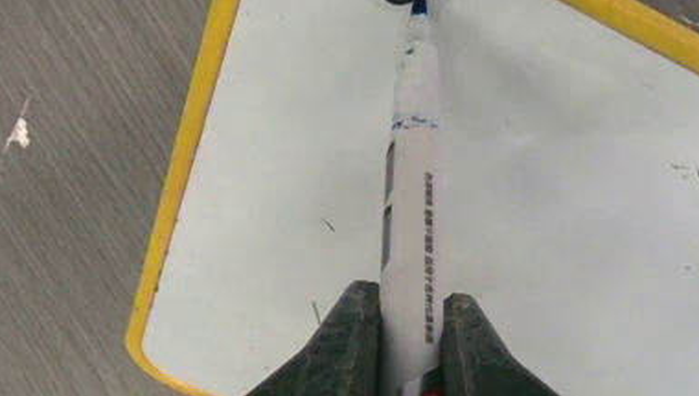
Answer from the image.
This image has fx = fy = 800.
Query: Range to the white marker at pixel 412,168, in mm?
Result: 135 millimetres.
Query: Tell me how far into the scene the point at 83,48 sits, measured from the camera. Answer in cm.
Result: I'd say 33.6 centimetres.
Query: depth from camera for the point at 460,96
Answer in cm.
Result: 17.3 centimetres from the camera.
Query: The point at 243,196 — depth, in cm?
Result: Estimated at 22.2 centimetres.
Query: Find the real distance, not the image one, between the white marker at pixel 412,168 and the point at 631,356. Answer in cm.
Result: Straight line: 12.1 centimetres.
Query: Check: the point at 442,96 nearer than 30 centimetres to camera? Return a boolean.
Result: true
